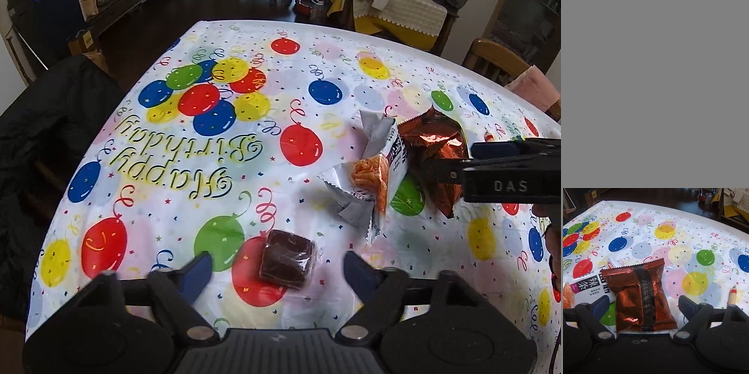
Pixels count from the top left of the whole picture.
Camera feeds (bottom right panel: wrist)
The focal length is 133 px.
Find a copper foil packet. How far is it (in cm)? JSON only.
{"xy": [642, 294], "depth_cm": 14.5}
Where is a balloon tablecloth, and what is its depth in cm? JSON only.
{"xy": [682, 237], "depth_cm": 27.3}
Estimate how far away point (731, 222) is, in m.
1.484
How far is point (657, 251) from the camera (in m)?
0.252
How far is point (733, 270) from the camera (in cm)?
21.2
